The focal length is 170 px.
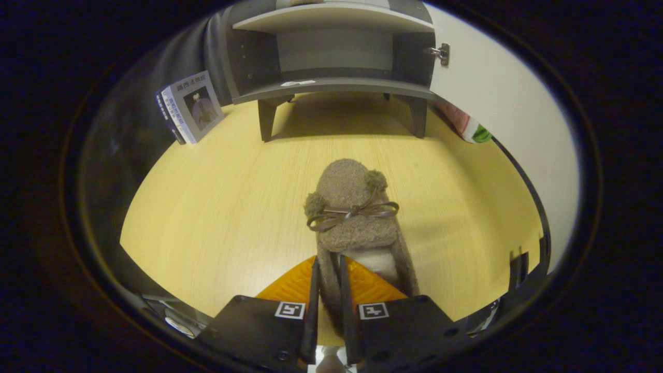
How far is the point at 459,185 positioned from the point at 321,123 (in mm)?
314

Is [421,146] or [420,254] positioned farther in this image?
[421,146]

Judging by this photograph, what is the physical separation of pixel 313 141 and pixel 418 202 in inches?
8.74

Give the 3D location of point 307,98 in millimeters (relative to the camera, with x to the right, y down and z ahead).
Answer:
(-84, -325, 431)

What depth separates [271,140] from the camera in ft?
1.037

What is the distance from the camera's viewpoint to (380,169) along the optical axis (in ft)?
0.873

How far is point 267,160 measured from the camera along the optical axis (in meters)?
0.285

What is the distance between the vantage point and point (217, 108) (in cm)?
38.7

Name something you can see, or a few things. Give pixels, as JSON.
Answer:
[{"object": "shoe cabinet", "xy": [331, 56]}, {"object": "book", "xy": [191, 106]}, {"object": "metal hinge", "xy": [440, 52]}, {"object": "thin ribbon bow", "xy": [352, 211]}, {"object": "small pom-pom", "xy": [314, 203]}]

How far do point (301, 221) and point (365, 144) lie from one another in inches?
7.68

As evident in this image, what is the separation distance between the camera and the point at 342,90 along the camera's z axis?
207 millimetres

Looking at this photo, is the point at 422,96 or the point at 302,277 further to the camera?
the point at 422,96

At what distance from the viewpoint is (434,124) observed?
362 millimetres

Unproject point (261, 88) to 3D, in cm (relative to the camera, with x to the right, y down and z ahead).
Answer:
(-12.7, -20.6, 21.8)

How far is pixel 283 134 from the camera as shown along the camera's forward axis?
325mm

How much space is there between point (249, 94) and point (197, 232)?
0.275m

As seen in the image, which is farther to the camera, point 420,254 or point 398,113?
point 398,113

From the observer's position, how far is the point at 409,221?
210 mm
